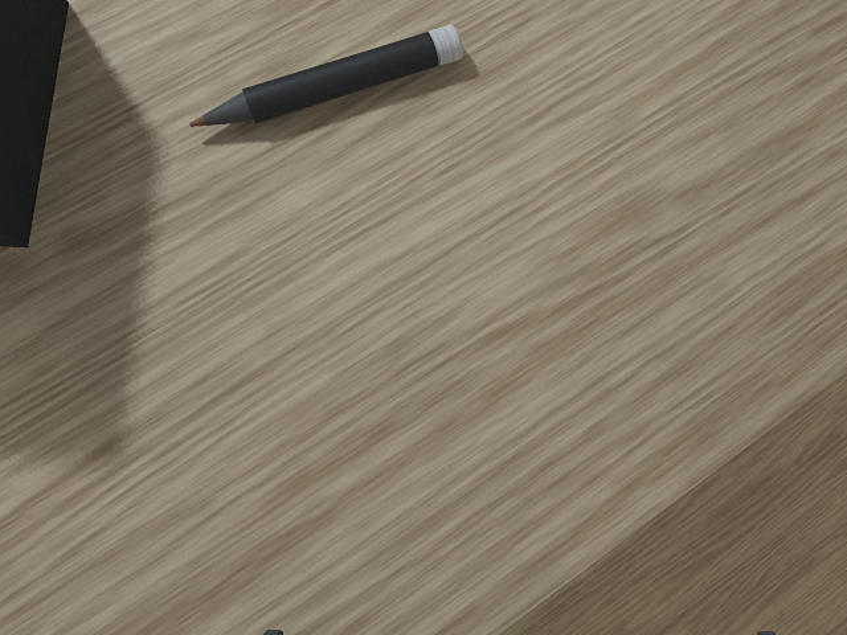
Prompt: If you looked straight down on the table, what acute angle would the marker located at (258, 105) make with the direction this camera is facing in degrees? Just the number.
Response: 69

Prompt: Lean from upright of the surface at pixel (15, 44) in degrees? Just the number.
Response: 0

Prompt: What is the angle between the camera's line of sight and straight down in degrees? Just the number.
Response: 12

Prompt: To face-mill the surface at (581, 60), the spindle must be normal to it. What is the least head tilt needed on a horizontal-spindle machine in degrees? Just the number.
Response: 90

